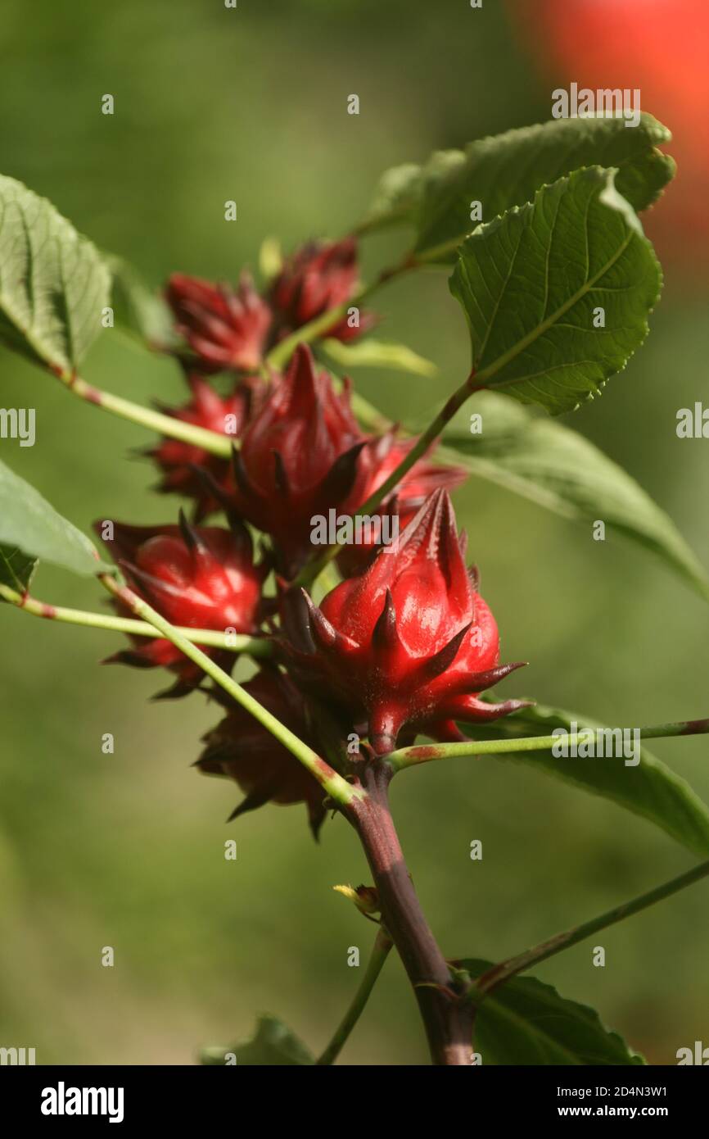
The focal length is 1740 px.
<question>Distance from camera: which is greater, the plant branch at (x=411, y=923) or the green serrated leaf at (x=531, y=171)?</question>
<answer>The green serrated leaf.</answer>
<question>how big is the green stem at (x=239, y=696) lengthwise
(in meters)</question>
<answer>0.06 m.</answer>
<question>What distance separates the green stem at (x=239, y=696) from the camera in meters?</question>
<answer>0.32 m.</answer>
